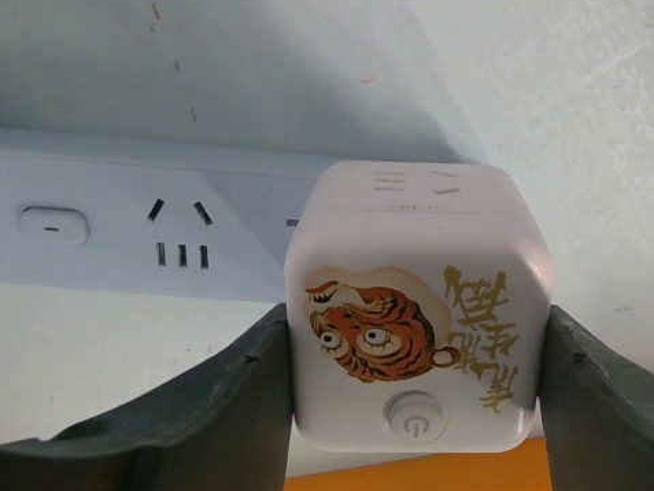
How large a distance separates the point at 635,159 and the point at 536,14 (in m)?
0.060

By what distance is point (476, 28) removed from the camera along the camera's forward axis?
17.6cm

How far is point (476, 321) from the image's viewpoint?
0.120 metres

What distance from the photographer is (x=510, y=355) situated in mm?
123

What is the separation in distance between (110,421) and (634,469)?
0.069m

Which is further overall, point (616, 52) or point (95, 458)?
point (616, 52)

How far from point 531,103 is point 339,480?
168 millimetres

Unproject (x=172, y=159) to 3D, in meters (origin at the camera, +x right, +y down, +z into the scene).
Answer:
(-0.045, -0.025, 0.185)

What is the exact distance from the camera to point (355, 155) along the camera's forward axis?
0.197m

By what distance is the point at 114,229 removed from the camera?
18.7cm

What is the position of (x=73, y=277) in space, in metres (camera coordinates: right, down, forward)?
(-0.076, 0.010, 0.196)

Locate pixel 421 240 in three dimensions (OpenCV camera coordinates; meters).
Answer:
(0.019, -0.001, 0.117)

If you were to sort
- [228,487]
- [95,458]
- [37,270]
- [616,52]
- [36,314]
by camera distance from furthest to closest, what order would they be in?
[36,314]
[37,270]
[616,52]
[228,487]
[95,458]

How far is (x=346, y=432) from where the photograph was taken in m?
0.135

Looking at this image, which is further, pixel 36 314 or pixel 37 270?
pixel 36 314

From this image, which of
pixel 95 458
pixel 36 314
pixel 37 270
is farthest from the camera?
pixel 36 314

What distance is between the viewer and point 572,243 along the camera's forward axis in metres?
0.201

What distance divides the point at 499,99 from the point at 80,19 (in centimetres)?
13.0

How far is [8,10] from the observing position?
0.627ft

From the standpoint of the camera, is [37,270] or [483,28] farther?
[37,270]

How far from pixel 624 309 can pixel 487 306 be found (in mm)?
122

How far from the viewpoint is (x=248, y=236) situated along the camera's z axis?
0.183 meters

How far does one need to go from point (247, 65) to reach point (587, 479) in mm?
151
